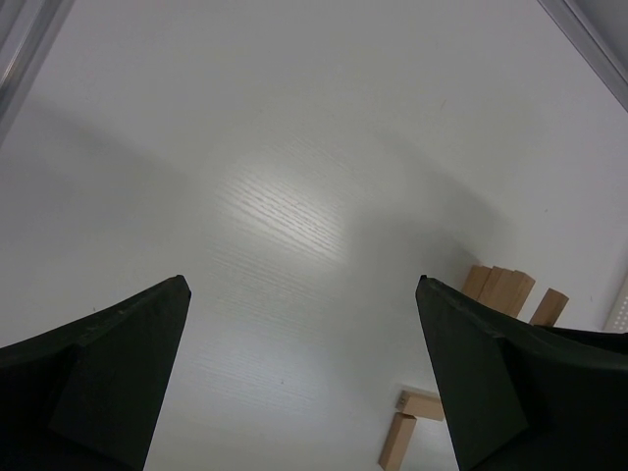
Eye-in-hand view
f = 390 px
- Guess how far the surface at (123, 244) is from the lens. Measure in cm. Return JSON.
- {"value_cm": 32.8}
- Along the viewing direction, how far away is the surface at (260, 310) (cm)? Return JSON.
- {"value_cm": 39.0}
- Estimate the distance between the camera and the surface at (111, 268). Measure in cm. Return JSON.
- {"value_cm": 32.7}
- Depth check: which is nearer the camera, the surface at (77, 438) or the surface at (136, 234)? Return JSON.
- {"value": "surface at (77, 438)"}
- Range to the surface at (296, 399) (cm)? Return JSON.
- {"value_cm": 42.8}
- Distance of the surface at (435, 37) from the lens (cm)? Return JSON.
- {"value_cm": 41.3}
- I'm wondering how far the surface at (435, 37) is from the surface at (111, 268). Measure in cm. Return JSON.
- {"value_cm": 39.8}
